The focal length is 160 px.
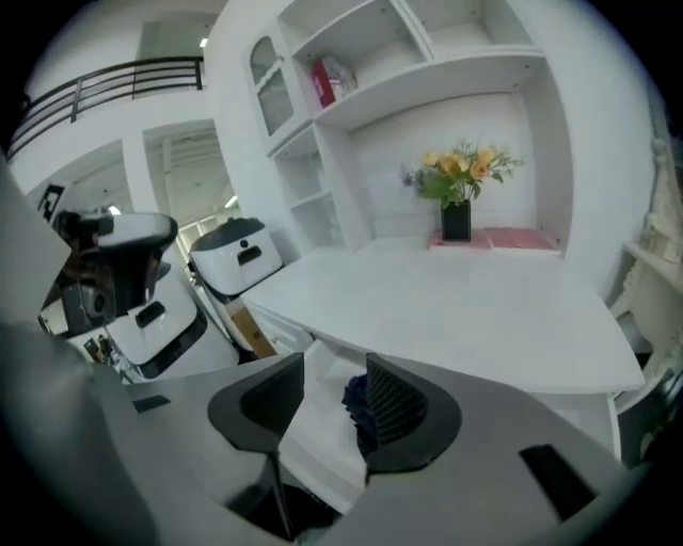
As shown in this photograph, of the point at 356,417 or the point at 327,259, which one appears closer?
the point at 356,417

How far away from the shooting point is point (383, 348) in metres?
0.23

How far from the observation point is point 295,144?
0.54m

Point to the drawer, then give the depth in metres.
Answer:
(315, 421), 0.251 metres

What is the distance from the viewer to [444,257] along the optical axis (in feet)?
1.38

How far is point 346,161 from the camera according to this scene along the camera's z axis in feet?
1.88

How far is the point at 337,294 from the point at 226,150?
70.41 inches

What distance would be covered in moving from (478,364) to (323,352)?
0.29m

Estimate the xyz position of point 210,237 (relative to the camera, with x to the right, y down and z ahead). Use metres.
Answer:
(-0.787, -0.216, 0.806)

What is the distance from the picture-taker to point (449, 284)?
316 mm

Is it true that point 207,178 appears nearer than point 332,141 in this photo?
No

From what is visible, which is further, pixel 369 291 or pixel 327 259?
pixel 327 259

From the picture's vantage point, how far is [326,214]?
879 millimetres

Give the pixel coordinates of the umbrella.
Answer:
[353, 403]

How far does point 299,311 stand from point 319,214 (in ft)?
2.03

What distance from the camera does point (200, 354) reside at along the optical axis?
2.343 feet

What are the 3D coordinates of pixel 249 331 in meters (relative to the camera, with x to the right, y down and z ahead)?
(-0.444, 0.279, 0.691)

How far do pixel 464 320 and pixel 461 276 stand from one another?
14.0 centimetres

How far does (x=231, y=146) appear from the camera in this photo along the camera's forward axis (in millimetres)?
1061
